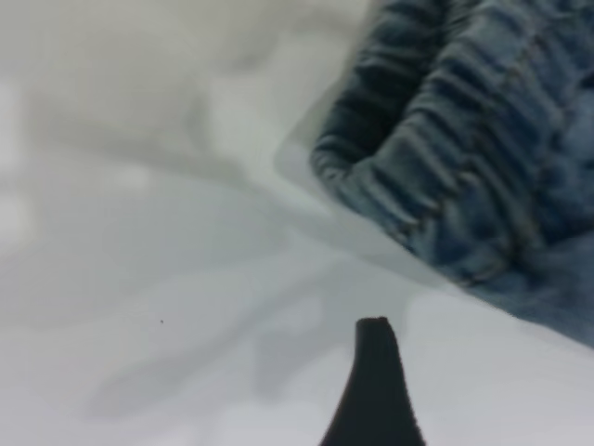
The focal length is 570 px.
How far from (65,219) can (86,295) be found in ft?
0.062

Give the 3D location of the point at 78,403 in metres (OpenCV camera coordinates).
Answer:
(-0.053, 0.041, 0.135)

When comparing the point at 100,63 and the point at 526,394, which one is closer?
the point at 100,63

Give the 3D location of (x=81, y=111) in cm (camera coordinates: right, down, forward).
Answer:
(-5.2, -2.8, 13.3)

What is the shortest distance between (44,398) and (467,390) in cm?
11.9

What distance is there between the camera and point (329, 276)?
15.5 centimetres

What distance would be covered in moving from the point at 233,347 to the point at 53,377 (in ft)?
0.140

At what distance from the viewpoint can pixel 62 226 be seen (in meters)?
0.134

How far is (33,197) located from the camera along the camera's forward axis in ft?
0.430

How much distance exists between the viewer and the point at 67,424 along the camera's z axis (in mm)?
135

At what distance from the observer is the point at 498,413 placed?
0.182m

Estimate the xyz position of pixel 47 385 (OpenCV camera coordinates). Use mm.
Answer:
(-59, 36, 133)

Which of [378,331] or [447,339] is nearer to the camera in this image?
[378,331]

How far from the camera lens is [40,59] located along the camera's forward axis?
0.129 metres

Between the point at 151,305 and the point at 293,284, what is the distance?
3.7 centimetres

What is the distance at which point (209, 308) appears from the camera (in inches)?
5.66

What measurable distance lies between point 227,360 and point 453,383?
0.235 feet

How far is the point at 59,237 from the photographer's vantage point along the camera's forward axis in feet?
0.439

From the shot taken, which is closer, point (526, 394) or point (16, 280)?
point (16, 280)

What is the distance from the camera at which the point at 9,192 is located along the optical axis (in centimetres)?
12.9

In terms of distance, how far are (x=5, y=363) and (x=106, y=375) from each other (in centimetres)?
2.2
